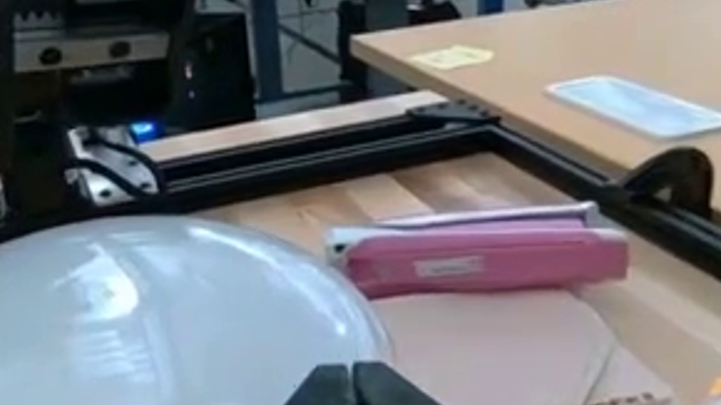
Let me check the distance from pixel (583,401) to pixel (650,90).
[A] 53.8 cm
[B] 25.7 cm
[A] 53.8 cm
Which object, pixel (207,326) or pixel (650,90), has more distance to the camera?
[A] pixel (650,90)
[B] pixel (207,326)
[A] pixel (650,90)
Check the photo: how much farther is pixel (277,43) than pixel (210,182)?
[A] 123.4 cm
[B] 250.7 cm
[B] 250.7 cm
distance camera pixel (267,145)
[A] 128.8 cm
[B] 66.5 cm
[B] 66.5 cm
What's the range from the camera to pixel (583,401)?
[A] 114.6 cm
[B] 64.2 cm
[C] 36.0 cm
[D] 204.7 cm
[C] 36.0 cm
